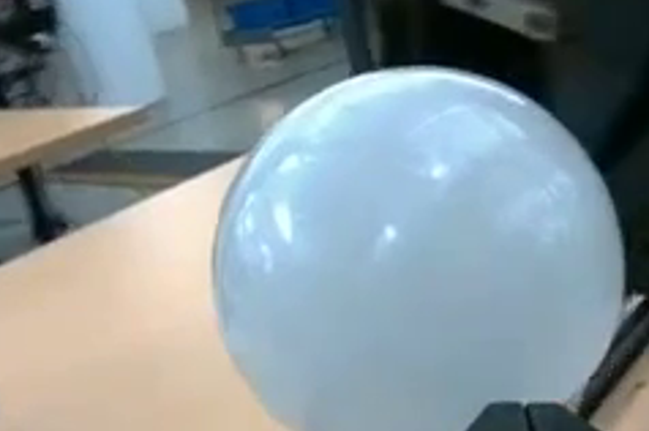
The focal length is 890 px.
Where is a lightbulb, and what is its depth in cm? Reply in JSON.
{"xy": [415, 249], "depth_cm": 12.1}
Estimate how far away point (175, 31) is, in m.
5.245
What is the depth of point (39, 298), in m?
0.923
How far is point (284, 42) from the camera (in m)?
5.376
